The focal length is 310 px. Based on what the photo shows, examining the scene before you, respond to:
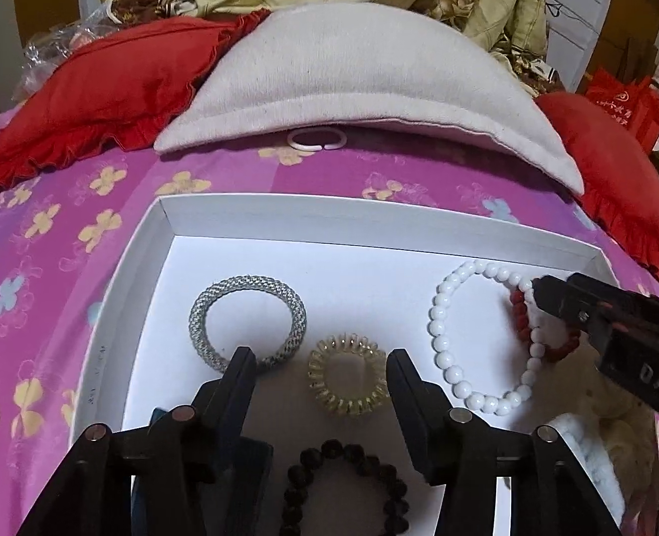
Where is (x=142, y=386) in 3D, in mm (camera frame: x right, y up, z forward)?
(-92, -58, 124)

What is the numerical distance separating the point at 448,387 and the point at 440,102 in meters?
0.214

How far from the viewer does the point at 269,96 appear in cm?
21.4

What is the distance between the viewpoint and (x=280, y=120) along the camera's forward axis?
0.719 ft

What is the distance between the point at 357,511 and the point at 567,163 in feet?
1.152

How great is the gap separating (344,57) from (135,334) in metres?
0.243

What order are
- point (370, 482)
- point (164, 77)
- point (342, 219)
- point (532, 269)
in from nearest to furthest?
1. point (370, 482)
2. point (342, 219)
3. point (532, 269)
4. point (164, 77)

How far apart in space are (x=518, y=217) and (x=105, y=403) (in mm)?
320

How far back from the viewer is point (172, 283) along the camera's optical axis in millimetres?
160

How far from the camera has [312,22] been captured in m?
0.227

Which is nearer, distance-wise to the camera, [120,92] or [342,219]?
[342,219]

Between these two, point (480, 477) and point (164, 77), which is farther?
point (164, 77)

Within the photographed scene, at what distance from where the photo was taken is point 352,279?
0.174 metres

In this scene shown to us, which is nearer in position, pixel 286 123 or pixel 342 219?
pixel 342 219

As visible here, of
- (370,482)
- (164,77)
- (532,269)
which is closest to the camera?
(370,482)

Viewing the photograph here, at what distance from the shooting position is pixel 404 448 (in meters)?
0.122

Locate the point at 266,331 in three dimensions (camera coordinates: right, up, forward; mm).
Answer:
(-31, -32, 150)

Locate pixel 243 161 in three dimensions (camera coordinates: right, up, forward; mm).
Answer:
(-68, 86, 230)

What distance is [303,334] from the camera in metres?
0.149

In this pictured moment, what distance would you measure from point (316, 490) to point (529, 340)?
5.85 inches

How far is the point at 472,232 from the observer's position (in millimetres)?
182

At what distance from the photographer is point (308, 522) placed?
0.097 meters

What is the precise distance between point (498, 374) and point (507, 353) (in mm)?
16
